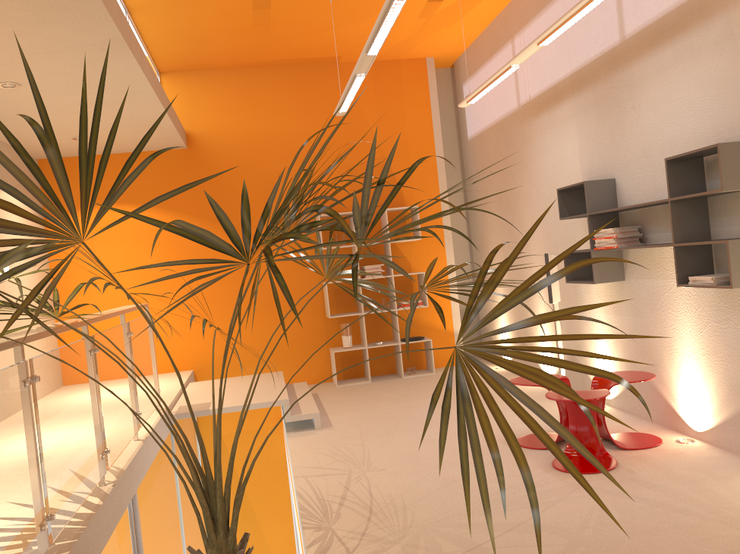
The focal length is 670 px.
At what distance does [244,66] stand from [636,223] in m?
5.00

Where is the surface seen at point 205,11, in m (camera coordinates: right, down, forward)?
(-1.52, -2.45, 6.17)

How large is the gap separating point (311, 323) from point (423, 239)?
1728mm

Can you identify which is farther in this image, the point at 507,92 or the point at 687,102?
the point at 507,92

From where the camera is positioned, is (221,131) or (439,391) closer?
(439,391)

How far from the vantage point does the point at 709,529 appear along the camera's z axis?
3.15 meters

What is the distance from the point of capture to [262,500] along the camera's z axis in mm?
8035

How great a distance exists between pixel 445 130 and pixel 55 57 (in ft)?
18.0

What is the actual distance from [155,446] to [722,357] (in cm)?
389

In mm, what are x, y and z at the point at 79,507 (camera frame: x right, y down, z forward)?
(-1319, 1047, 3052)

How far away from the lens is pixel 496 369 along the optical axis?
786cm

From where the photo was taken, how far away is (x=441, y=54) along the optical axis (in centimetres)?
825

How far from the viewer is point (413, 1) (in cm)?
646

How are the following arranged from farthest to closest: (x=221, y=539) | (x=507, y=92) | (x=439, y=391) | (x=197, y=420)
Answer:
(x=197, y=420) → (x=507, y=92) → (x=221, y=539) → (x=439, y=391)

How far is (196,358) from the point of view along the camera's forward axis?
7.90 meters

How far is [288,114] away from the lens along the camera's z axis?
806 centimetres

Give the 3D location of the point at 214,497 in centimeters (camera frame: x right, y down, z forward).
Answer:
(-63, 90, 273)

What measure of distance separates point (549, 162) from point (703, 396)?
2652 mm

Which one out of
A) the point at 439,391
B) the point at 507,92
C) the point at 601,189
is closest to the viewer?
the point at 439,391

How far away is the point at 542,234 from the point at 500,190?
1.14 m

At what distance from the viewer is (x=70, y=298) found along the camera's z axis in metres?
3.14

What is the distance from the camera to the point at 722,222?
403cm

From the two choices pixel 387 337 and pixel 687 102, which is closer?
pixel 687 102
